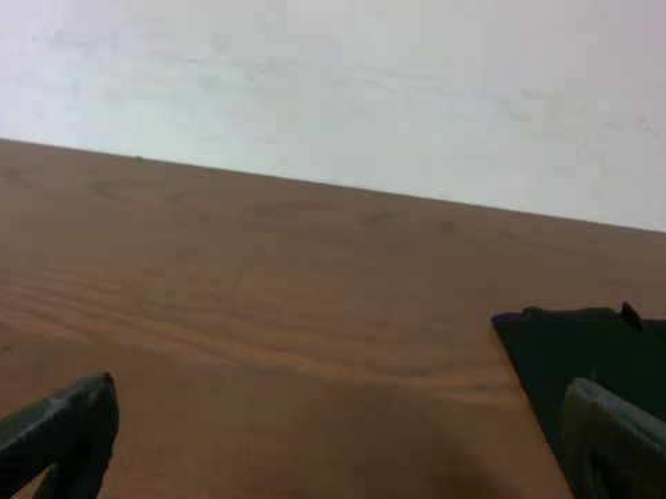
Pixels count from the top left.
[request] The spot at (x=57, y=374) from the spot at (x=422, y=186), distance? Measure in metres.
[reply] about 0.459 metres
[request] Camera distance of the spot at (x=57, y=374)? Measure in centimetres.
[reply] about 30.1 centimetres
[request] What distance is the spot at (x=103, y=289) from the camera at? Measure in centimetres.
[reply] about 38.1 centimetres
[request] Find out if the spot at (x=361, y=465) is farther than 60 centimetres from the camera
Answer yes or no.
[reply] no
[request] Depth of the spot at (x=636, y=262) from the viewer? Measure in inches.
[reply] about 20.4 inches
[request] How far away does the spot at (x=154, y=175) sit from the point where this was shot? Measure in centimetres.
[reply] about 58.0 centimetres
